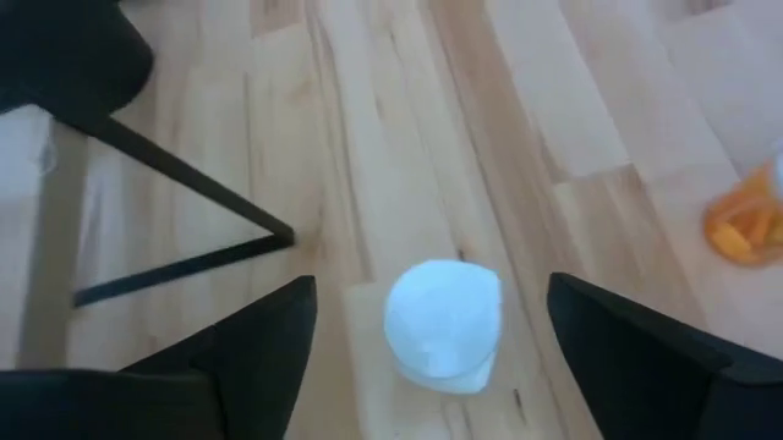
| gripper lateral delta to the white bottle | right: 5 millimeters |
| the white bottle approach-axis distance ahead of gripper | 12 millimeters |
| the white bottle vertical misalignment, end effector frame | down: 18 millimeters |
